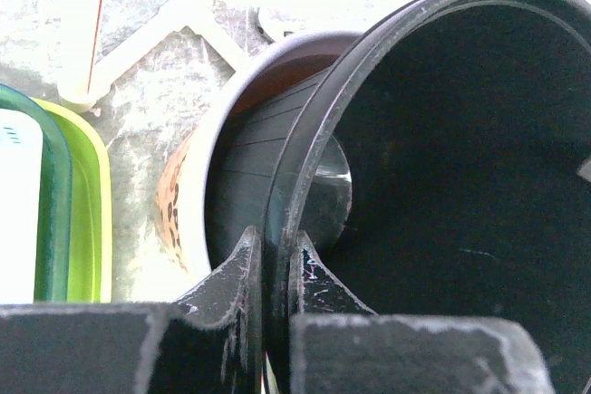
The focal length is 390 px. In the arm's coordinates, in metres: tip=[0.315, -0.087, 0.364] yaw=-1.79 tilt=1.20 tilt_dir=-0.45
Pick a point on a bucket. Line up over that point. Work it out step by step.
Bucket: at (413, 155)
Where the gripper would land: (138, 269)
Offset right in the picture ≈ 0.137 m
Offset up in the picture ≈ 0.076 m
Picture right, in the arm's axes = (cos(yaw), sin(yaw)) = (cos(-1.79), sin(-1.79)) = (-0.217, -0.976)
Picture up, in the arm's axes = (-sin(yaw), cos(yaw)) = (0.976, -0.217)
Move = offset right × picture right + offset up × picture up = 0.137 × (-0.217, -0.976) + 0.076 × (0.976, -0.217) = (0.044, -0.150) m
Goal = tip + move = (0.315, -0.087) + (0.044, -0.150) = (0.359, -0.237) m
Length of the move = √(0.044² + (-0.150)²) = 0.156 m
Already lined up (within 0.02 m)? 0.156 ≥ 0.02, so no
